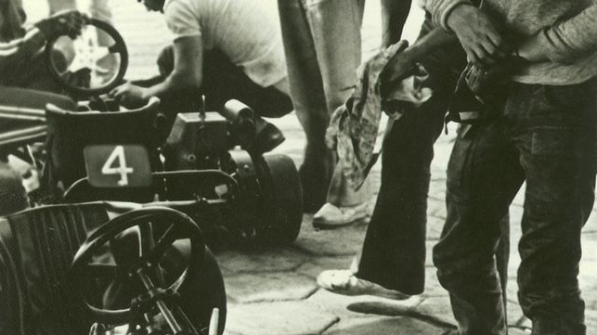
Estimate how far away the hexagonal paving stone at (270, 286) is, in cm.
328.3
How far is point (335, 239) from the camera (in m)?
3.28
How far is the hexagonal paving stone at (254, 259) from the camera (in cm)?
333.2
